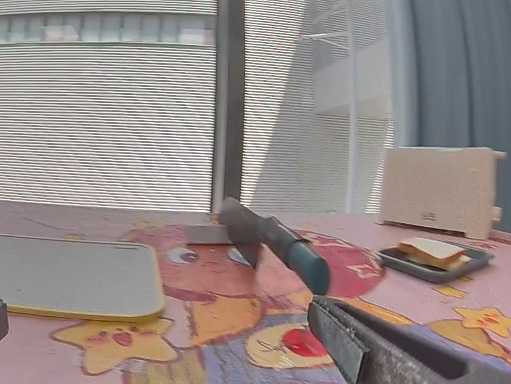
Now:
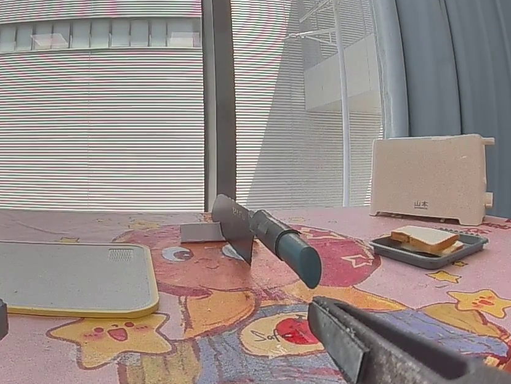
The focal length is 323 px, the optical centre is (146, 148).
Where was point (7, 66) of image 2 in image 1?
[16, 56]
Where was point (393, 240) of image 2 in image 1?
[401, 252]
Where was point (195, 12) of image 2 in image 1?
[208, 9]
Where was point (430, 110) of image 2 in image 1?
[441, 120]
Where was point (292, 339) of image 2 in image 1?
[298, 351]
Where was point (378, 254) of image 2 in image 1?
[385, 265]
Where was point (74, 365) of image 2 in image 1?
[77, 371]
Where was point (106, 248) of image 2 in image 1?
[111, 246]
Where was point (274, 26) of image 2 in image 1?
[287, 27]
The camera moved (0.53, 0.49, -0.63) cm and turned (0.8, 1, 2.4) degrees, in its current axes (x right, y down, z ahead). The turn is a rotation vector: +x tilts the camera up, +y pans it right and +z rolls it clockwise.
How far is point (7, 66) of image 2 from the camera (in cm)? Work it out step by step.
Match in image 1: (16, 56)
Lens distortion: too large to triangulate
Depth by eye ~ 110.8 cm
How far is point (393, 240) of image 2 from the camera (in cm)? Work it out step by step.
Match in image 1: (401, 252)
Lens distortion: too large to triangulate
Depth by eye ~ 36.2 cm
